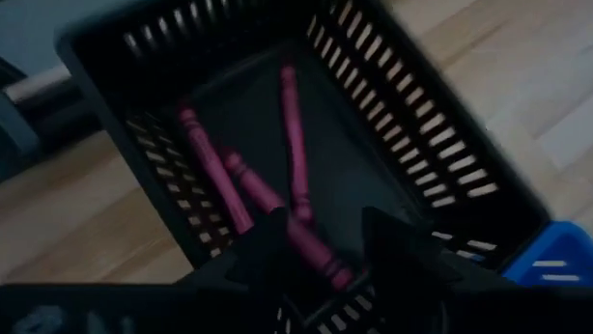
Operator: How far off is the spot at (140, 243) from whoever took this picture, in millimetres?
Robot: 145
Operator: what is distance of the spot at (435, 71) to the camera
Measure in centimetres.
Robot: 11.9
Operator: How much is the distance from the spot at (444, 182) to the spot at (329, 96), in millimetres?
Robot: 73
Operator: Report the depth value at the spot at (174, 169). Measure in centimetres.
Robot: 12.5
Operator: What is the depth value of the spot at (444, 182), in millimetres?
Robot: 138
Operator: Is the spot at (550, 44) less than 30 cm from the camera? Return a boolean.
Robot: true
